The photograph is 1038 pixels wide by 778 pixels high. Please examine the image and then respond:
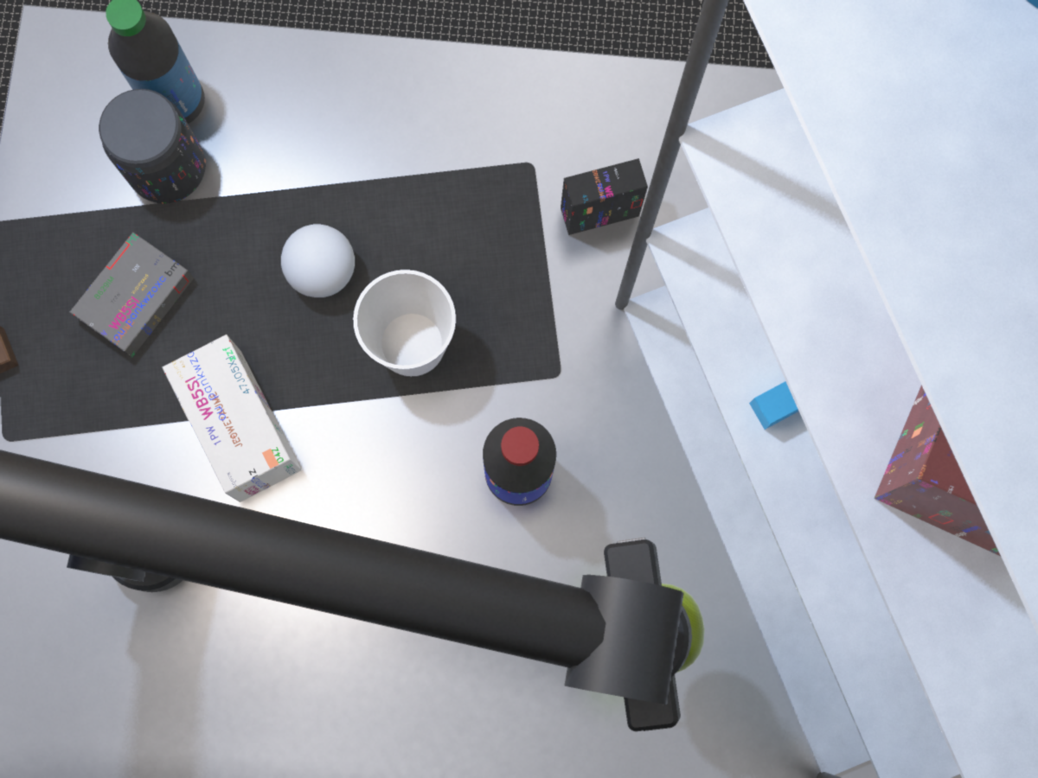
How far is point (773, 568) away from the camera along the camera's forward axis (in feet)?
4.041

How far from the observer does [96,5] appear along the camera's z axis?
199.5 centimetres

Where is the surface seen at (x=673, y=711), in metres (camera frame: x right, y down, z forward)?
(0.104, 0.217, 0.923)

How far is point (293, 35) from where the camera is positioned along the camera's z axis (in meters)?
1.335

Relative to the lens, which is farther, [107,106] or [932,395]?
[107,106]

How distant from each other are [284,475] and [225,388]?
3.86 inches

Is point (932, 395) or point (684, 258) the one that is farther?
point (684, 258)

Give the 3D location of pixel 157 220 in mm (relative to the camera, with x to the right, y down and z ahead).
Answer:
(-341, -160, 1296)

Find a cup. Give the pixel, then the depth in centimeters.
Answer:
[405,322], 127.4 centimeters

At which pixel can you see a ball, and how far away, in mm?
(317, 260), 1221 mm

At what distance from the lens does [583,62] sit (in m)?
1.332

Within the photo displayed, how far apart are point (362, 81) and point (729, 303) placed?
47.2 cm

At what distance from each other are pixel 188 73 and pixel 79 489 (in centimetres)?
61.6

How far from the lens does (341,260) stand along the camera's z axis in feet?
4.040

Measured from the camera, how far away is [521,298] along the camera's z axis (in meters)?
1.283

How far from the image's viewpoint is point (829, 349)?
837 mm

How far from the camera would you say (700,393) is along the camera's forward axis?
126.3 cm

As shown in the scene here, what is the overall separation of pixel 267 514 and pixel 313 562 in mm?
41
